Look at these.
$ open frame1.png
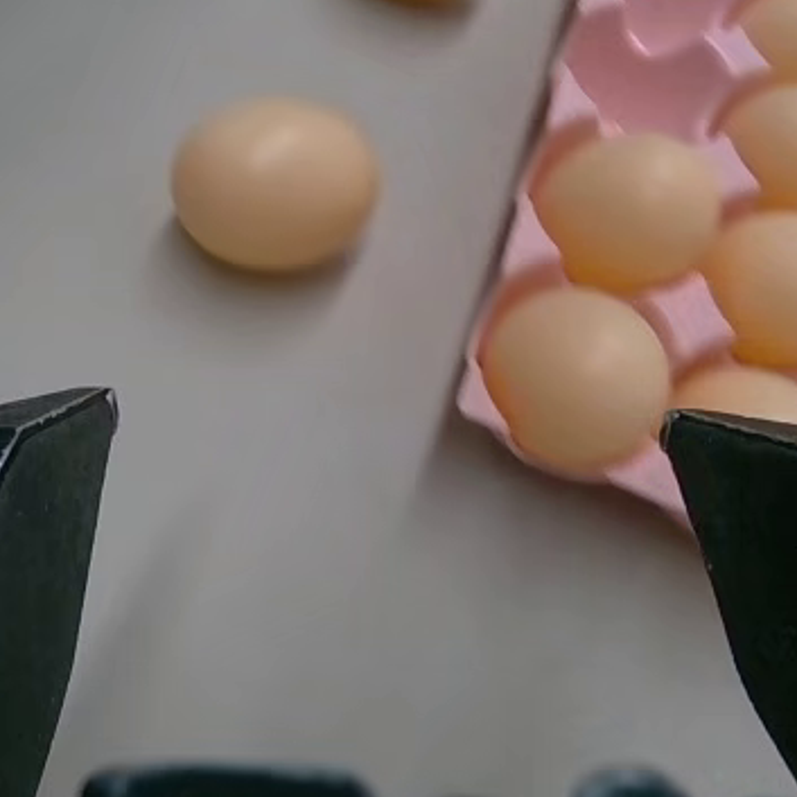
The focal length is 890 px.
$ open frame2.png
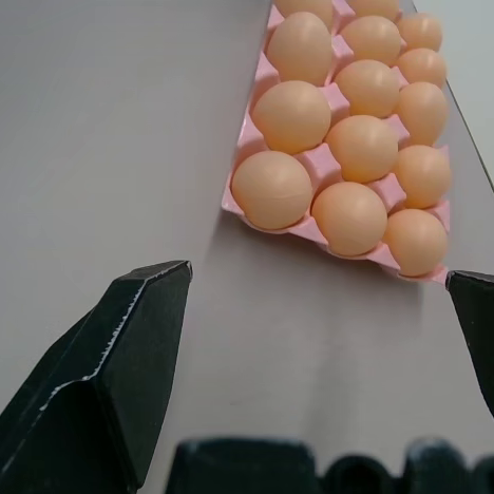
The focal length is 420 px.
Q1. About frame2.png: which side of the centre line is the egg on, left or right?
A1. right

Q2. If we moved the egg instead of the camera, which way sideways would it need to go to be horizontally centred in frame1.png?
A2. right

